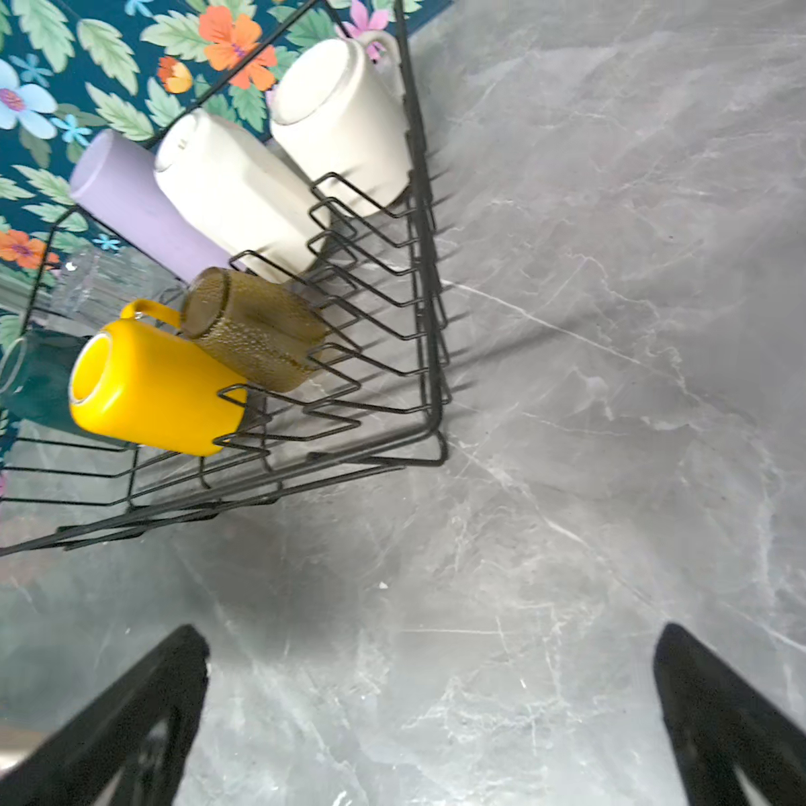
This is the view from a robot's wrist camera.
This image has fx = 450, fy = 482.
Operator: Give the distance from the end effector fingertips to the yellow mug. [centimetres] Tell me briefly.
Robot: Around 29.0 cm, I'd say.
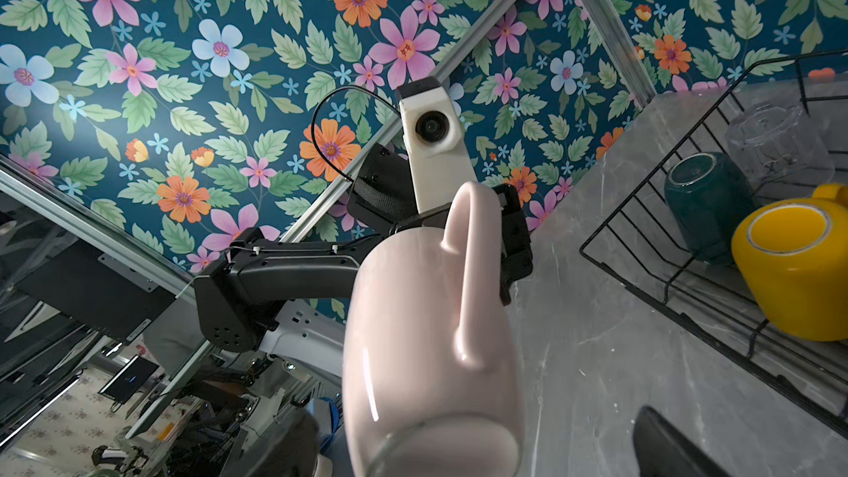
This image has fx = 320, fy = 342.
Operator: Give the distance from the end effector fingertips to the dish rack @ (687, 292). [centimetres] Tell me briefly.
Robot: Around 43.6 cm, I'd say.
